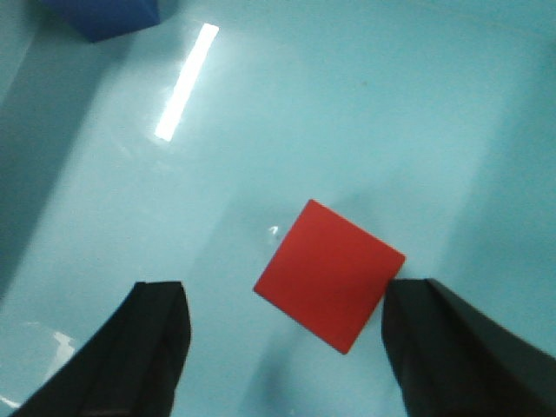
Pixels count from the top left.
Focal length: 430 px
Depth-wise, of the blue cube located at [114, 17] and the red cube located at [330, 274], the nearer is the red cube.
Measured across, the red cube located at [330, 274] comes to 3.5 centimeters.
